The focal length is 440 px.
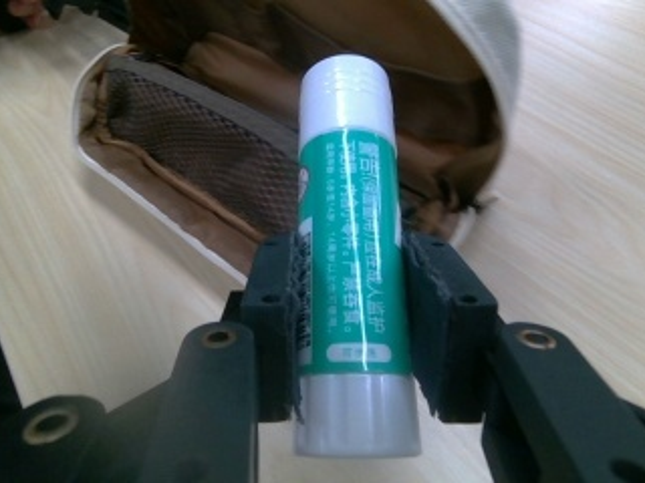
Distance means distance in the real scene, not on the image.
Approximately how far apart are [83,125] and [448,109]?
7.59 inches

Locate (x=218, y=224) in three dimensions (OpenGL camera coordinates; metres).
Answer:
(-0.050, 0.008, -0.210)

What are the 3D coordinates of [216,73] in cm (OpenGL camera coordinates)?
(-6.8, 10.8, -27.9)

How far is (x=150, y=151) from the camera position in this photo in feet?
0.793

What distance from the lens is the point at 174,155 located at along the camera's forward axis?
23.2 centimetres

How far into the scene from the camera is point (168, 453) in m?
0.048

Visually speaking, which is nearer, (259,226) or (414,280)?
(414,280)

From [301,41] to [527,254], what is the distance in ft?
0.483

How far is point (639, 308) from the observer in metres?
0.185

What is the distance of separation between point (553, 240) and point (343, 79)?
139mm

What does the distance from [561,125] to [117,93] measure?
245mm

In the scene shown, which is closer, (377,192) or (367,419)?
(367,419)

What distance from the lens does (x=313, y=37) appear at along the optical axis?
0.660 ft

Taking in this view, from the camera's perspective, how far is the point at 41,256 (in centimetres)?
21.8

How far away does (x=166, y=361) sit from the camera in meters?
0.184

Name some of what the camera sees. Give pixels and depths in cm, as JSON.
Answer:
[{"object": "green glue stick", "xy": [351, 246], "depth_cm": 9.2}]

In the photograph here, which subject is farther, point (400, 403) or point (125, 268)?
point (125, 268)

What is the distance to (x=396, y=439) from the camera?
0.077m
